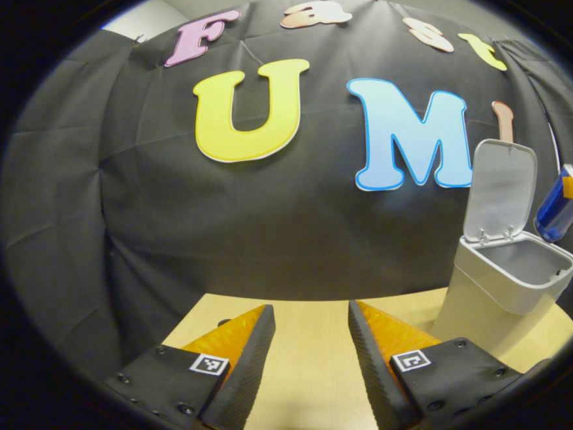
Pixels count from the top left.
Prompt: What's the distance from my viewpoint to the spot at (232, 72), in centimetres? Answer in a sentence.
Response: The spot at (232, 72) lies at roughly 45.9 cm from the camera.

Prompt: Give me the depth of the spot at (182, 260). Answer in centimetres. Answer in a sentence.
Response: Looking through the camera, the spot at (182, 260) is about 62.4 cm away.

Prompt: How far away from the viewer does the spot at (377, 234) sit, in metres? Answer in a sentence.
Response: Relative to the camera, the spot at (377, 234) sits at a depth of 0.507 m.

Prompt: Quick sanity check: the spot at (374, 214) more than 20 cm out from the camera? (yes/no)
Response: Yes.

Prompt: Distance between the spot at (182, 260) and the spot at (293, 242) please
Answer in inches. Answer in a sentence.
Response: The vector from the spot at (182, 260) to the spot at (293, 242) has a length of 15.1 in.

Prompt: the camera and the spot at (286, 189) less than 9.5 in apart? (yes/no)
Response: No.

